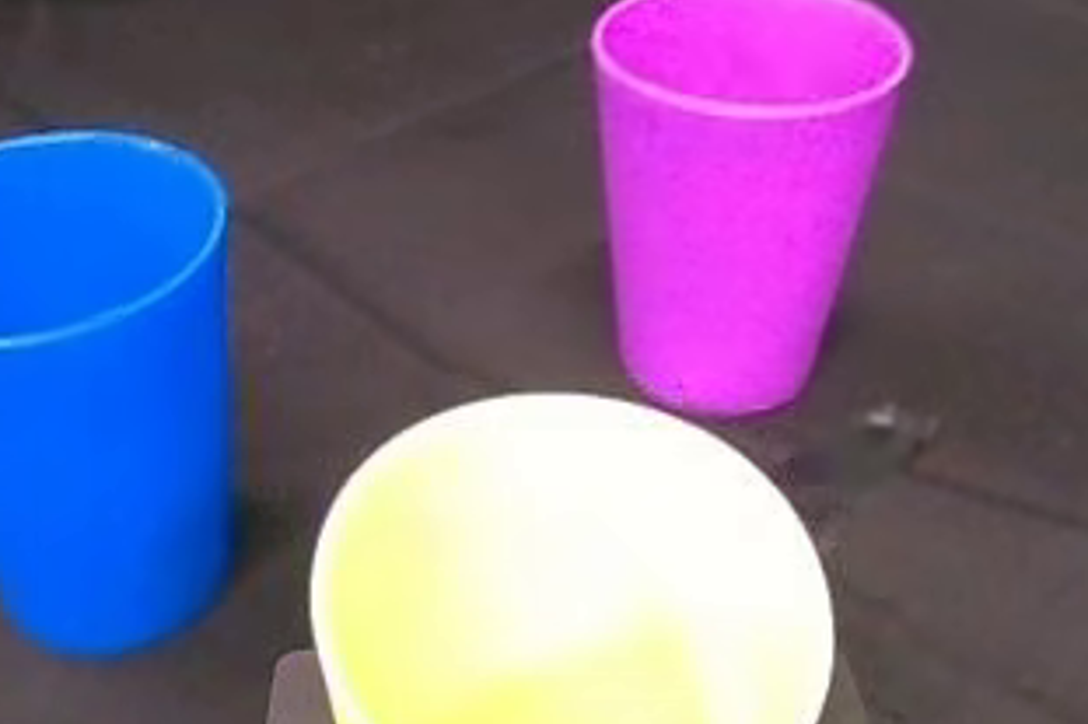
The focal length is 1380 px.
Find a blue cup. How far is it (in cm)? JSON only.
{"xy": [33, 281], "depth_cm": 26.1}
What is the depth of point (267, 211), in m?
0.383
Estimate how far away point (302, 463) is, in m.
0.299
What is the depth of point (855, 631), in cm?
26.0
